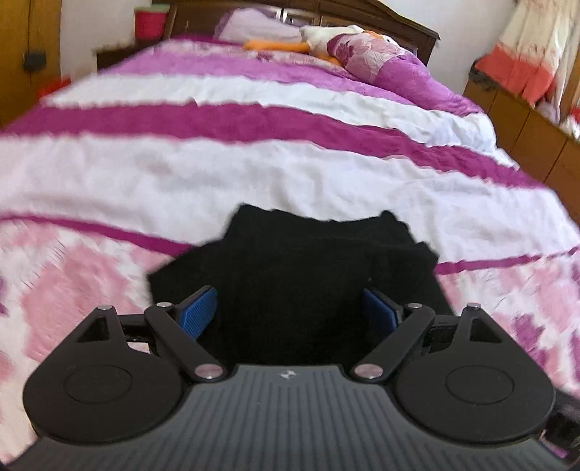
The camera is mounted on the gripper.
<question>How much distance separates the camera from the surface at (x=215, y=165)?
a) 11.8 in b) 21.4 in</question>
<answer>a</answer>
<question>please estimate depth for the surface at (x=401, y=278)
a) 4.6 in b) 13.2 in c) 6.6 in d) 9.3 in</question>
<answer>c</answer>
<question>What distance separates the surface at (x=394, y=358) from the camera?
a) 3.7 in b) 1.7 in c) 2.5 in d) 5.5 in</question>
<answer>c</answer>
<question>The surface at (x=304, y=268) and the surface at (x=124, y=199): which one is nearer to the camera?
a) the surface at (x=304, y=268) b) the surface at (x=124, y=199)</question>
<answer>a</answer>
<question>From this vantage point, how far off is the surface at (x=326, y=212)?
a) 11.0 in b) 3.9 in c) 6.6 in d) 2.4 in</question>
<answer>a</answer>
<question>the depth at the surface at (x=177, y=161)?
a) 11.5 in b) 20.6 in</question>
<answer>a</answer>
